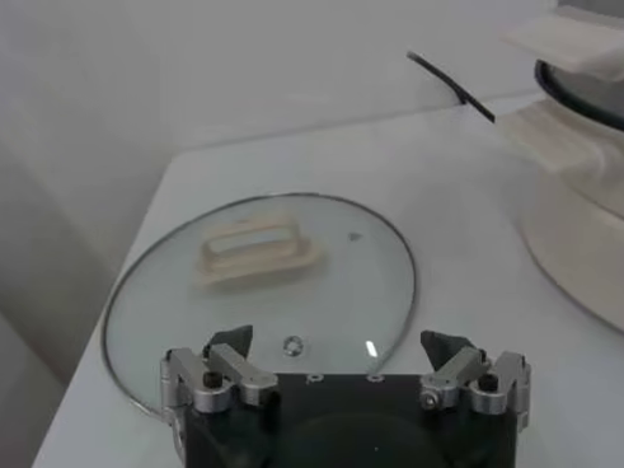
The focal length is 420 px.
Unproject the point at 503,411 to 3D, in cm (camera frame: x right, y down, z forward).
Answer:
(6.9, 6.4, 14.8)

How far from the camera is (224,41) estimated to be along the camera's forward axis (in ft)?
1.83

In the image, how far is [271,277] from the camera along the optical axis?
15.16 inches

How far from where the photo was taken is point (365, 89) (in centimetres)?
61.4

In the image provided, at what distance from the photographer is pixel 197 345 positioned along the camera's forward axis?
1.093 ft

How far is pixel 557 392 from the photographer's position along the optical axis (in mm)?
268

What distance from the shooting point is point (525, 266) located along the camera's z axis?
360mm

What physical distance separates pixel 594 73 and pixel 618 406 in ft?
0.66

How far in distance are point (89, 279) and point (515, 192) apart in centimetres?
71.3

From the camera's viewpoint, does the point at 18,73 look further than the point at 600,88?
Yes

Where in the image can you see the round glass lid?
(263, 293)

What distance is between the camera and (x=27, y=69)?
1.814 feet

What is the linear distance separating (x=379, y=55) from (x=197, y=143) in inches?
11.64

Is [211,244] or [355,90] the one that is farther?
[355,90]

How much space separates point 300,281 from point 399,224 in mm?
124

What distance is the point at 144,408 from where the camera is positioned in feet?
0.96

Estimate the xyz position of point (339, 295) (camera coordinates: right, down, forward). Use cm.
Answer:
(2.4, 5.2, 35.7)

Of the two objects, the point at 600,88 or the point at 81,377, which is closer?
the point at 600,88
